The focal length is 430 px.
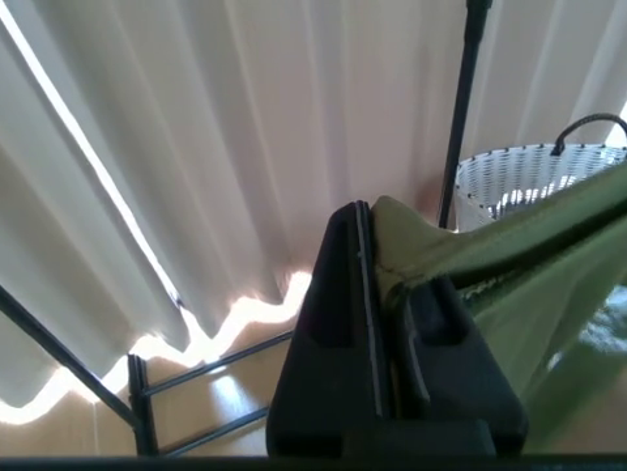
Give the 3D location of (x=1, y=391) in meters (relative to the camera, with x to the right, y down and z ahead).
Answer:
(-0.706, 0.355, 1.001)

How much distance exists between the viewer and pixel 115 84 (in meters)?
0.656

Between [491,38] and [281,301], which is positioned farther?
[281,301]

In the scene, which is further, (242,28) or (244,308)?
(244,308)

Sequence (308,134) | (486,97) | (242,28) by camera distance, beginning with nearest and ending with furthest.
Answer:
(242,28), (308,134), (486,97)

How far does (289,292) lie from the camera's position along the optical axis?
1.161m

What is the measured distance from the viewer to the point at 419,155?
3.318ft

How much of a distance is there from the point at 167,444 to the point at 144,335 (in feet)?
0.867

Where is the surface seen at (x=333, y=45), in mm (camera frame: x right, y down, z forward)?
(37, -334, 744)

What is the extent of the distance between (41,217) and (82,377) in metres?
0.294

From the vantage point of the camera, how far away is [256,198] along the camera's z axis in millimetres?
902

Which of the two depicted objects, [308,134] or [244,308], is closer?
[308,134]

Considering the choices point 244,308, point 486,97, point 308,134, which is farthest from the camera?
point 244,308

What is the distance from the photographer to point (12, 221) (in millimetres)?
752

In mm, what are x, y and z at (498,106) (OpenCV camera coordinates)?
(446, -311, 996)

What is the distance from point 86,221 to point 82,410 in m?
0.527

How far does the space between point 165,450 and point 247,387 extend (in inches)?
8.47

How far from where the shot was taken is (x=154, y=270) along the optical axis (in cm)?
91.2

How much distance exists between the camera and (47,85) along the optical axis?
604mm

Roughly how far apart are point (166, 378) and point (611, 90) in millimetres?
1437

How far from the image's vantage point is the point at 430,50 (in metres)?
0.826

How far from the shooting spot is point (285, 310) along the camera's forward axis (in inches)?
45.56

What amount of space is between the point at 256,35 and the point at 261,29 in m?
0.014
